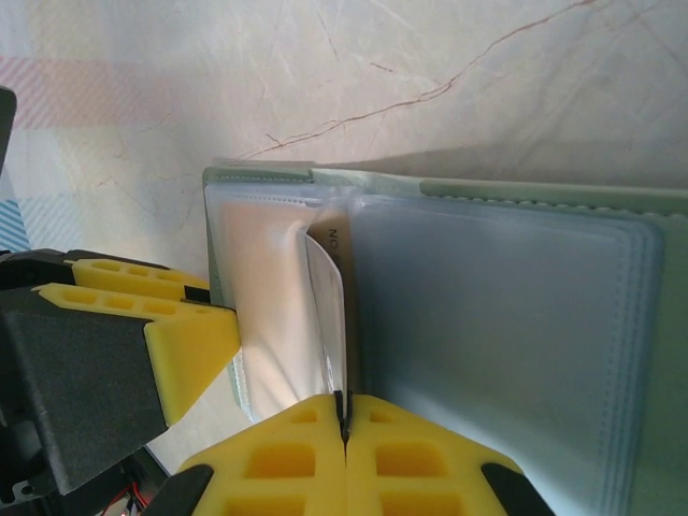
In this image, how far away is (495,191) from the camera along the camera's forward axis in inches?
3.38

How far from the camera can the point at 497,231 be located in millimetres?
86

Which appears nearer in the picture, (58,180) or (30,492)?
(30,492)

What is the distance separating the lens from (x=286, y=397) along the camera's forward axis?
0.14m

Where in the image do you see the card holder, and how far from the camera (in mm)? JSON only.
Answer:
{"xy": [505, 323], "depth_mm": 89}

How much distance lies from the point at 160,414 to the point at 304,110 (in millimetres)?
102

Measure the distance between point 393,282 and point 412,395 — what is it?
31mm

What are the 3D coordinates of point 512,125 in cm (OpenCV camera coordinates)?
(3.3, -2.6, 8.1)

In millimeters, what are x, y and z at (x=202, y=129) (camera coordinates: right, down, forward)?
(-52, -50, 162)

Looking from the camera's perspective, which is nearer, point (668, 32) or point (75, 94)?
point (668, 32)

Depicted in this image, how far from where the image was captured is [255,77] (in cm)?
13.1

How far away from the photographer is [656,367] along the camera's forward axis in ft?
0.24

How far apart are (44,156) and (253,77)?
0.32m

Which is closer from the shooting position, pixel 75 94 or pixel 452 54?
pixel 452 54

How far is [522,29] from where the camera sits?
0.246ft

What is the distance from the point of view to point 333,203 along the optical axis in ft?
0.39

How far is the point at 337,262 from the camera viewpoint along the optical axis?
0.12 m

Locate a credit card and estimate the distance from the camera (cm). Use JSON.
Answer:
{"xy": [326, 290], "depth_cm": 11.7}

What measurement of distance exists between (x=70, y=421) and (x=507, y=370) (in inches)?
4.65
